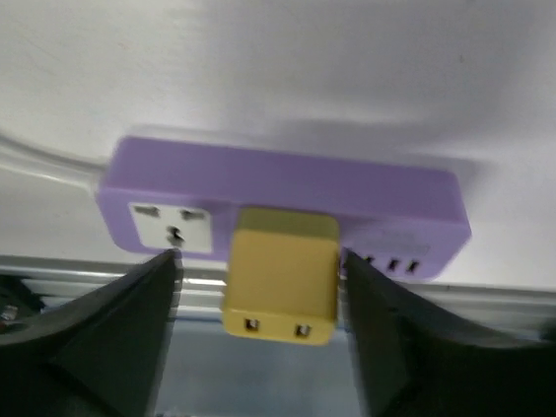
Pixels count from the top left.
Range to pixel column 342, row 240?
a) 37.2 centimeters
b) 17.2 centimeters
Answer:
b) 17.2 centimeters
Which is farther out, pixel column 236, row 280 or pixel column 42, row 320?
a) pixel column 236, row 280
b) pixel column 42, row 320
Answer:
a) pixel column 236, row 280
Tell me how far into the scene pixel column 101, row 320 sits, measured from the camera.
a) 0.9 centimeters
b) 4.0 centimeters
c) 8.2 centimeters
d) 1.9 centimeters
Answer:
c) 8.2 centimeters
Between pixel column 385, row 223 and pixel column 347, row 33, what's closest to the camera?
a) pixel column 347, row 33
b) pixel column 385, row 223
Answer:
a) pixel column 347, row 33
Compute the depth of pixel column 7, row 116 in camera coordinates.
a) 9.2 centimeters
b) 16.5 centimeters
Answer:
b) 16.5 centimeters
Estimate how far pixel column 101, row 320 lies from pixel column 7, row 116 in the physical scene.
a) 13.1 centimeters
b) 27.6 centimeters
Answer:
a) 13.1 centimeters
